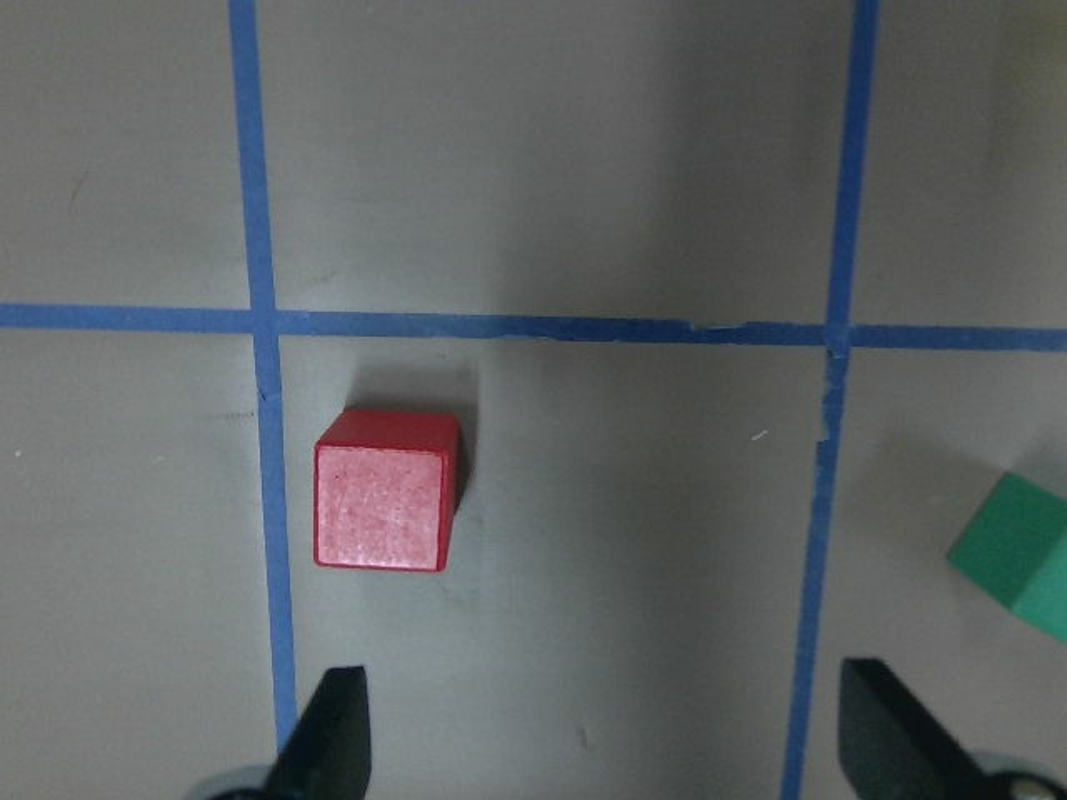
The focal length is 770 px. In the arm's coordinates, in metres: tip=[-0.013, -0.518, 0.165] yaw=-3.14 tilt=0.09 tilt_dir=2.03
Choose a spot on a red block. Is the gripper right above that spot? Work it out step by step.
Red block: at (384, 462)
Spot straight below the gripper: (552, 456)
Error right in the image ≈ -0.063 m
Error up in the image ≈ 0.013 m
Image right, in the arm's axes = (cos(yaw), sin(yaw)) = (cos(-3.14), sin(-3.14)) = (-1.000, -0.002)
Image up, in the arm's axes = (-sin(yaw), cos(yaw)) = (0.002, -1.000)
Move = error right * image right + error up * image up = -0.063 * (-1.000, -0.002) + 0.013 * (0.002, -1.000) = (0.063, -0.013) m
Goal = tip + move = (-0.013, -0.518) + (0.063, -0.013) = (0.050, -0.531) m
Length of the move = sqrt(0.063^2 + (-0.013)^2) = 0.064 m
Lined up (within 0.02 m)? 0.064 >= 0.02, so no
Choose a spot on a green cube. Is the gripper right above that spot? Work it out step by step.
Green cube: at (1009, 550)
Spot straight below the gripper: (552, 456)
Error right in the image ≈ 0.187 m
Error up in the image ≈ -0.038 m
Image right, in the arm's axes = (cos(yaw), sin(yaw)) = (cos(-3.14), sin(-3.14)) = (-1.000, -0.002)
Image up, in the arm's axes = (-sin(yaw), cos(yaw)) = (0.002, -1.000)
Move = error right * image right + error up * image up = 0.187 * (-1.000, -0.002) + (-0.038) * (0.002, -1.000) = (-0.187, 0.038) m
Goal = tip + move = (-0.013, -0.518) + (-0.187, 0.038) = (-0.200, -0.480) m
Length of the move = sqrt((-0.187)^2 + 0.038^2) = 0.191 m
Lined up (within 0.02 m)? 0.191 >= 0.02, so no
